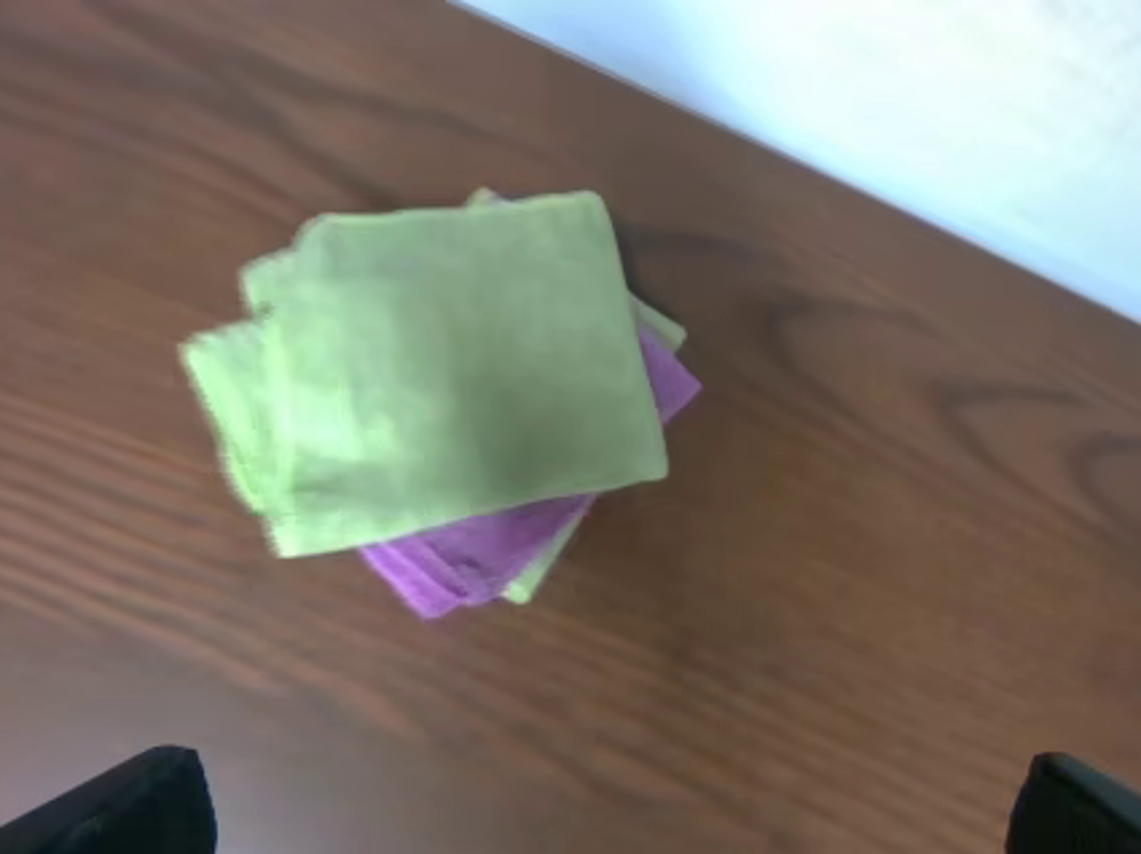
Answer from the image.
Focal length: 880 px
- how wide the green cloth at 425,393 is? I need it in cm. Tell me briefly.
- 15.9 cm
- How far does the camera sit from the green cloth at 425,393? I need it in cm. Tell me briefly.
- Depth: 31.4 cm.
